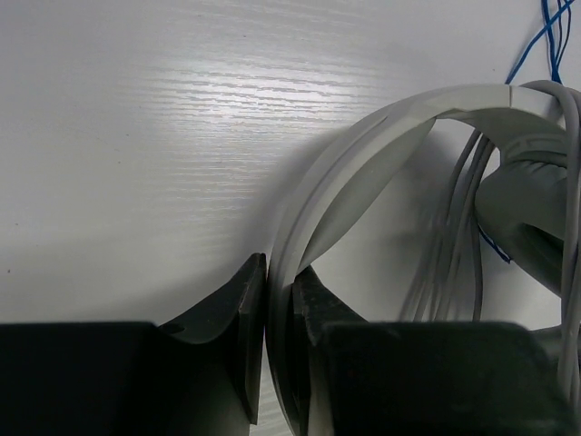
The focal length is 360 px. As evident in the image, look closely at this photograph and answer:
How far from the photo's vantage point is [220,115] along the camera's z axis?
152 millimetres

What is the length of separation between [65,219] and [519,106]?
0.168 metres

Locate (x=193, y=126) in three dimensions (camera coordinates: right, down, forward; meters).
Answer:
(-0.042, -0.040, 0.148)

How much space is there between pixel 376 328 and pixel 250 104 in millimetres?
140

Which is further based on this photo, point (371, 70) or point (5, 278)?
point (371, 70)

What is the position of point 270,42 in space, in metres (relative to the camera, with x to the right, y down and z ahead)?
(-0.010, -0.080, 0.156)

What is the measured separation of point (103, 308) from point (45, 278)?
0.024m

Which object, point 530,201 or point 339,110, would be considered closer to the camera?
point 530,201

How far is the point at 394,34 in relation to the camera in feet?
0.588

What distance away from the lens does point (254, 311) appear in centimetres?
10.0

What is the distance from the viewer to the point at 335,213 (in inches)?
4.76

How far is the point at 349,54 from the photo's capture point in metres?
0.171

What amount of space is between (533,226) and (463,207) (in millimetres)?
42

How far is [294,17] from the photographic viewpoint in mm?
159

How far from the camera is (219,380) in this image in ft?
0.184

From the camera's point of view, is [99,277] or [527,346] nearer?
[527,346]

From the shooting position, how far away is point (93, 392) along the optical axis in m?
0.030
